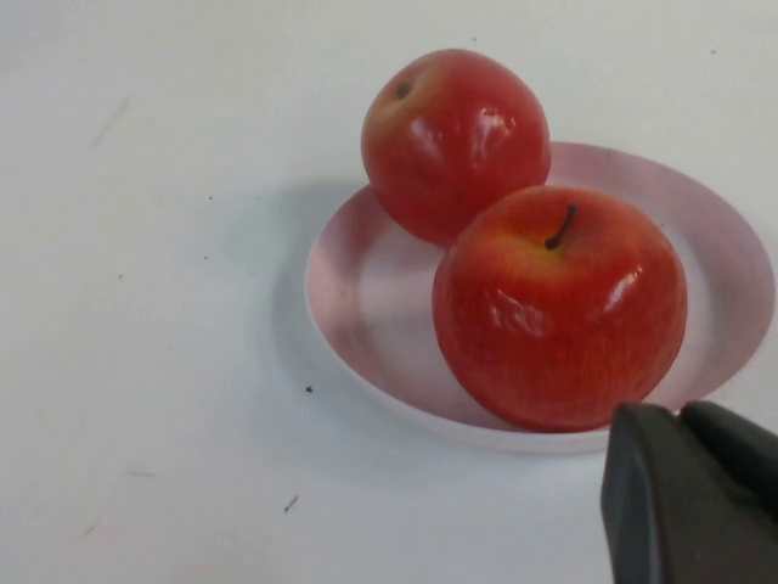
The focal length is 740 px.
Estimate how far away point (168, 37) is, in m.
0.543
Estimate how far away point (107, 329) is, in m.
0.323
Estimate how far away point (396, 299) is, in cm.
31.7
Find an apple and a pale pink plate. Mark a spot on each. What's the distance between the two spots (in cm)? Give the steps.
Apple: pixel (561, 301), depth ≈ 23.1 cm
Pale pink plate: pixel (368, 273), depth ≈ 32.6 cm
Offset in the image plane ≈ 6.4 cm
Depth offset = 32.6 - 23.1 = 9.5 cm
Total distance = √(offset in the image plane² + depth offset²) = √(6.4² + 9.5²) = 11.5 cm
